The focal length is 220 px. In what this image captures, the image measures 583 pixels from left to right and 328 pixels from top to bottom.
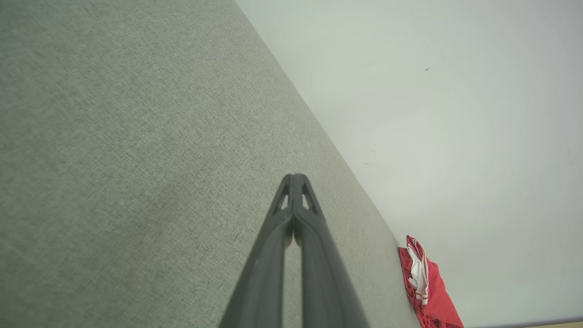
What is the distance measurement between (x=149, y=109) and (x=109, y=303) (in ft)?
0.362

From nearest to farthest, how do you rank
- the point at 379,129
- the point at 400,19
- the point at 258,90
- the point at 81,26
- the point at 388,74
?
the point at 81,26, the point at 258,90, the point at 400,19, the point at 388,74, the point at 379,129

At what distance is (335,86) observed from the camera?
0.558m

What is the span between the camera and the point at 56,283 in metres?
0.088

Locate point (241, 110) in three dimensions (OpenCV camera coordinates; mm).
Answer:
(-47, -46, 218)

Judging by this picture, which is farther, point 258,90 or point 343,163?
point 343,163

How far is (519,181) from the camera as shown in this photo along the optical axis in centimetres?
59.3

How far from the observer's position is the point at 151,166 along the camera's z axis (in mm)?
135

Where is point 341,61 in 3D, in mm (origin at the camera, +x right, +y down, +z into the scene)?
(123, -227, 522)

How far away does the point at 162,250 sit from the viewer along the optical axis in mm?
126

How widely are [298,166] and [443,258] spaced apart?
3.000ft

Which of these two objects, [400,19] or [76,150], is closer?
[76,150]

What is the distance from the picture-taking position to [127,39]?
150mm

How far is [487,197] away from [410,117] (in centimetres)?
37.4

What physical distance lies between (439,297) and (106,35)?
2.126 ft

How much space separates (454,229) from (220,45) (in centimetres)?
90.2

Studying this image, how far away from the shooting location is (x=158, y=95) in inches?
6.04

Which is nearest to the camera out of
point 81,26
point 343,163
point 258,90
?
point 81,26

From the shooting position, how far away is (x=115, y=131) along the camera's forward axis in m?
0.126

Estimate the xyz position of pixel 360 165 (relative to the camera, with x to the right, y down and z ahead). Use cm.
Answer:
(21.8, 2.7, 67.8)

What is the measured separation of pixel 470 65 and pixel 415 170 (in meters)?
0.301

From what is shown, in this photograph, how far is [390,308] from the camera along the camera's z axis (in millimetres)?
339

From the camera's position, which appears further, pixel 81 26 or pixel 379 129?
pixel 379 129
